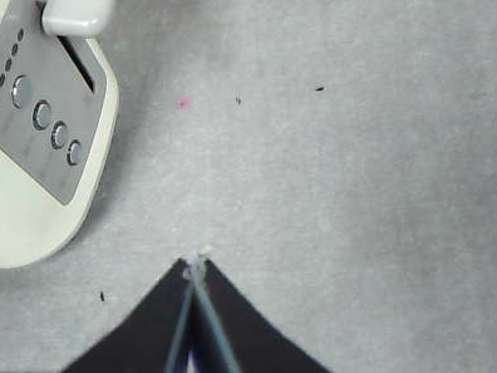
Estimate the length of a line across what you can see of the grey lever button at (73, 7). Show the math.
True size ~ 2.9 cm
Endpoints: (45, 2), (111, 14)
Size in the image = sqrt((111 - 45)**2 + (14 - 2)**2) = 67 px
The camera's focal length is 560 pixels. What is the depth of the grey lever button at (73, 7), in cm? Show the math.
Depth = focal length * true size / size in the image = 560 * 2.9 / 67 = 24.2 cm
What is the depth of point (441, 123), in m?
0.339
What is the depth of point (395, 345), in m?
0.296
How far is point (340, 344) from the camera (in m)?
0.300
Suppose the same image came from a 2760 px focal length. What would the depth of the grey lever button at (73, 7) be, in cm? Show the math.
Depth = focal length * true size / size in the image = 2760 * 2.9 / 67 = 119.5 cm
